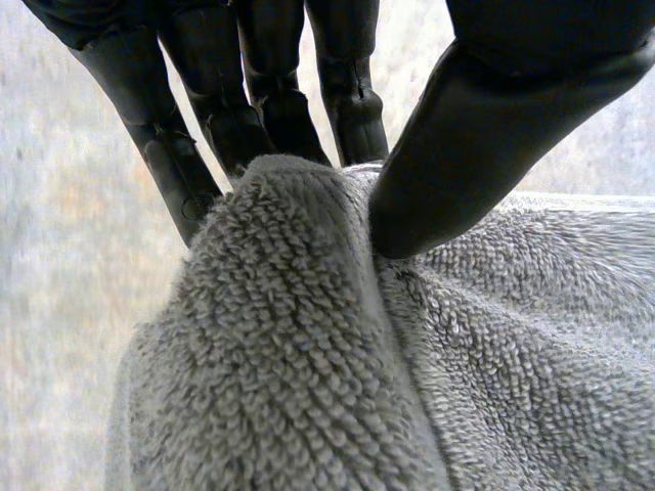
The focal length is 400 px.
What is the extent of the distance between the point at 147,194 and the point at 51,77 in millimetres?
186

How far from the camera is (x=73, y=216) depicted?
512 mm

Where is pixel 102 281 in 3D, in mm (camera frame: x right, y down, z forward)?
(-294, 43, 520)

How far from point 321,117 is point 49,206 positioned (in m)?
0.40

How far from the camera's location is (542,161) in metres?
0.81

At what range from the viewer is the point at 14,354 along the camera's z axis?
1.587 feet

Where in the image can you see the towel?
(306, 358)

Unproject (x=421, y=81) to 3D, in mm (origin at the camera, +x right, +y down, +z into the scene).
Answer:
(165, -299, 713)

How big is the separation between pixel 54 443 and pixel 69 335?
13.3cm

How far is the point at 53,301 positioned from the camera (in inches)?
19.70

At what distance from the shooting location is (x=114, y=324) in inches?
20.59

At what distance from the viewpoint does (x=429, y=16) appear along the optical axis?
72.0 cm

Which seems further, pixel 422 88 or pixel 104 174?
pixel 422 88

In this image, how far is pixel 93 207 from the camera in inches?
20.49

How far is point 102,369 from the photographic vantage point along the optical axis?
516 millimetres

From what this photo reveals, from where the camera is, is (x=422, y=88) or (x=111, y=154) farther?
(x=422, y=88)

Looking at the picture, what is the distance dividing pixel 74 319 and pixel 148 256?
11.9 cm
